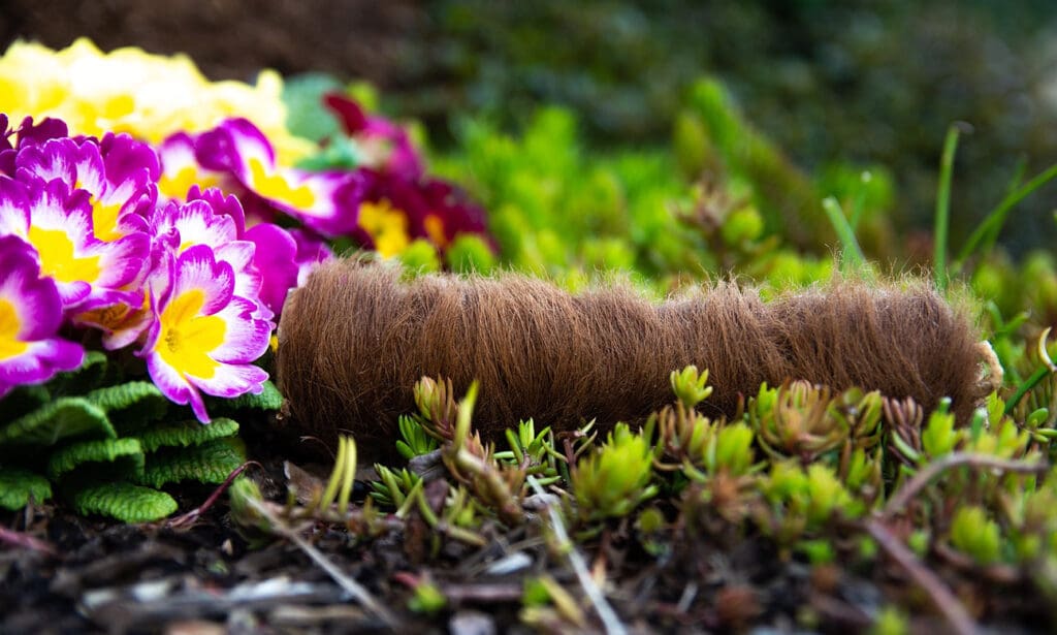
* **more distant of the cylindrical fur roll / the plant stem at [945, 207]:** the plant stem
* **required jaw opening for the yellow flower center at [189, 335]:** 0.014m
* **the green sprout at [614, 475] measured width:** 0.014m
